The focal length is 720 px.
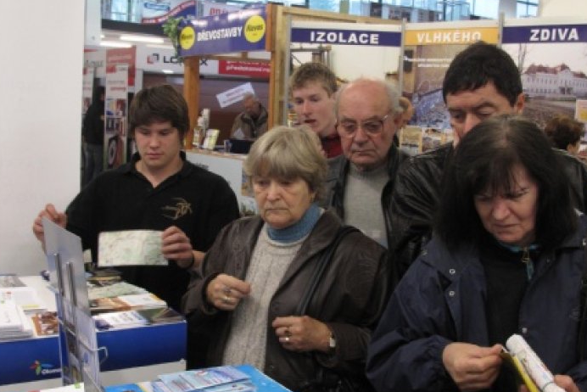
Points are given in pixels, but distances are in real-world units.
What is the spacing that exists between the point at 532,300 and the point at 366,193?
101 centimetres

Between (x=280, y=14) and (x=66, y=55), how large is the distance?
11.6 ft

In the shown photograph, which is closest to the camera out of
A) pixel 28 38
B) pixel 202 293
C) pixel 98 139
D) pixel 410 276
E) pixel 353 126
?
pixel 410 276

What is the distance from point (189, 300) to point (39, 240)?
3.62 feet

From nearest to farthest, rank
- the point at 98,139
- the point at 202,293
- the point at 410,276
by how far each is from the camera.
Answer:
the point at 410,276, the point at 202,293, the point at 98,139

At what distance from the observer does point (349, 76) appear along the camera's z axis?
712 centimetres

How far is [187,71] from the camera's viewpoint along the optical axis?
314 inches

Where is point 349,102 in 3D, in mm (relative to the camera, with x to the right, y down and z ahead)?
(187, -310, 2391)

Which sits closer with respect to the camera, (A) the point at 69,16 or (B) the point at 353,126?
(B) the point at 353,126

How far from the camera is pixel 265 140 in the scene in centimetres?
197

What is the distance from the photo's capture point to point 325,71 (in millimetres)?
3612

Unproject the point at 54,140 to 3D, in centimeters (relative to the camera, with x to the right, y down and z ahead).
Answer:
(-104, -24, 312)

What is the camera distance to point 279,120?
6.50m

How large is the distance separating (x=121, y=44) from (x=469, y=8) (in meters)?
15.2

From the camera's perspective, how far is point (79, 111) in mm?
3149

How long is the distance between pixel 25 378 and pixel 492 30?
4.94 meters

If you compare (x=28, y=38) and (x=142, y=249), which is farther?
(x=28, y=38)

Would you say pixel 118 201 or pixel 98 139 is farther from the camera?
pixel 98 139

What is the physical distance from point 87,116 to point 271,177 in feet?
32.0

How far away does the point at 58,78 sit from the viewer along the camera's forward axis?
10.1ft

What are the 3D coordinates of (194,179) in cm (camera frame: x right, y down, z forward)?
(-35, -6, 257)

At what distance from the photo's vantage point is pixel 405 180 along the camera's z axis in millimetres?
2037

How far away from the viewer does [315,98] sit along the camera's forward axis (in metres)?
3.51
